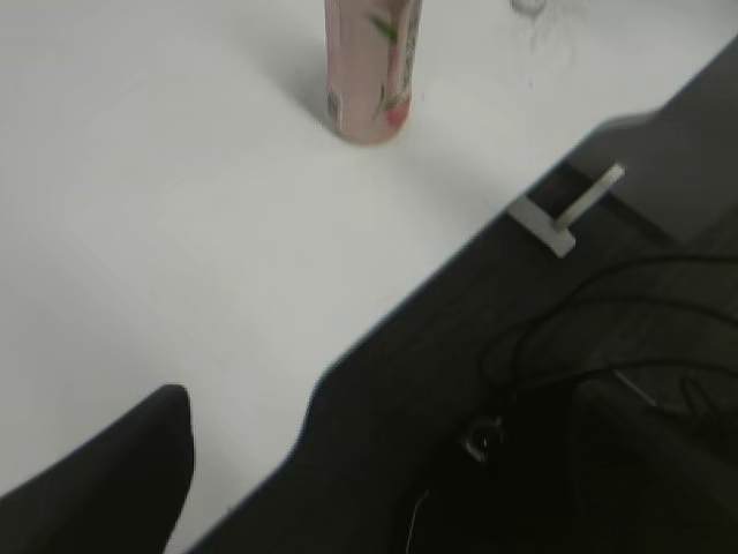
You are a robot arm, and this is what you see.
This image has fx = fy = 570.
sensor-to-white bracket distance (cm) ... 115.1
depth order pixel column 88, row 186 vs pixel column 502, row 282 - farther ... pixel column 502, row 282
